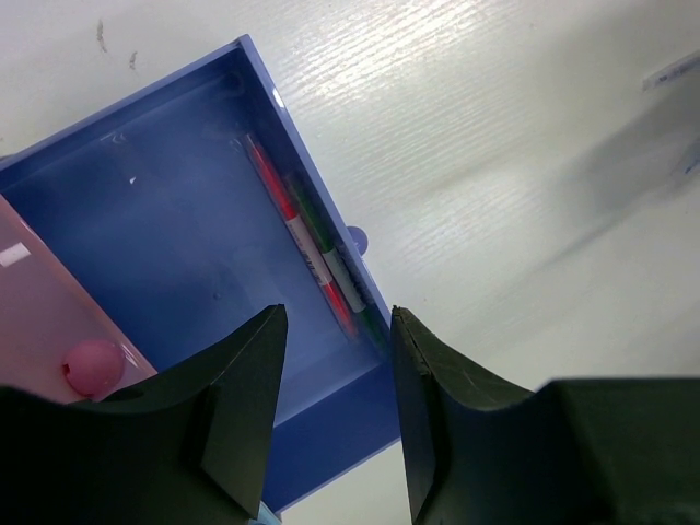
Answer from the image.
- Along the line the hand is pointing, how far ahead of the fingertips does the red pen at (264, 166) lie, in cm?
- 12.0 cm
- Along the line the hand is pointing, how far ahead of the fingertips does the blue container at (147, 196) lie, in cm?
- 10.1 cm
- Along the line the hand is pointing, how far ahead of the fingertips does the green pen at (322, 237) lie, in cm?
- 10.1 cm
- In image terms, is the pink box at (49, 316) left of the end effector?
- Yes
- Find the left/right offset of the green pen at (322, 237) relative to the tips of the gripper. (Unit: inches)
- 0.5 in to the left
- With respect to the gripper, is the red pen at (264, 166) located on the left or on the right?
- Left
